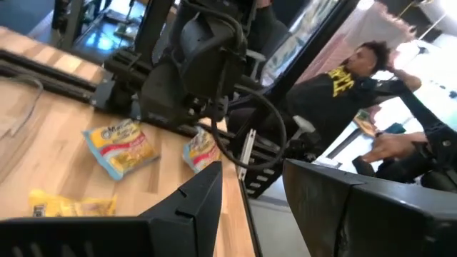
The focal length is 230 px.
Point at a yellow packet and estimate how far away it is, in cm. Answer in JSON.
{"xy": [123, 150], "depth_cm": 47.0}
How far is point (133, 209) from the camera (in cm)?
44.2
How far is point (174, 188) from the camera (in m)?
0.534
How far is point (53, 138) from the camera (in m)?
0.457
